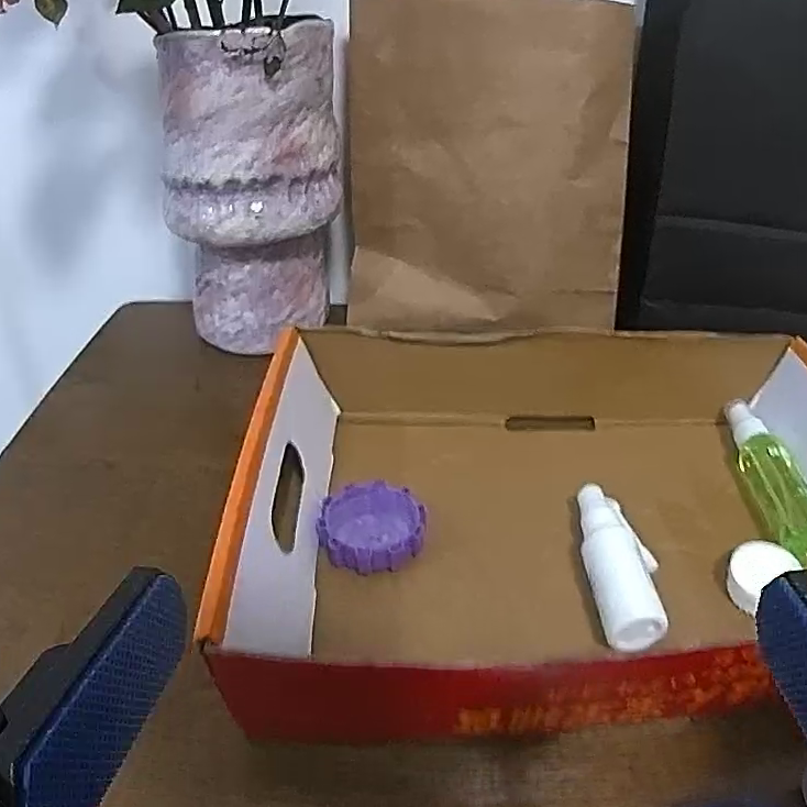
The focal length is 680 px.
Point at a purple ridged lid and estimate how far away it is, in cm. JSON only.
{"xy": [369, 527], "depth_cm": 32.2}
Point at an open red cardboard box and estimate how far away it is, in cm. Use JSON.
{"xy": [474, 705], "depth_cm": 22.3}
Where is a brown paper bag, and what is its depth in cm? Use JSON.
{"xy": [485, 161], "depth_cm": 46.0}
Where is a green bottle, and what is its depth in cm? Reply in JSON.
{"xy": [780, 485], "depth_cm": 35.4}
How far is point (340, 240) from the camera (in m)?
0.543
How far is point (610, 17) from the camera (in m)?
0.417
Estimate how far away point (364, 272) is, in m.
0.515
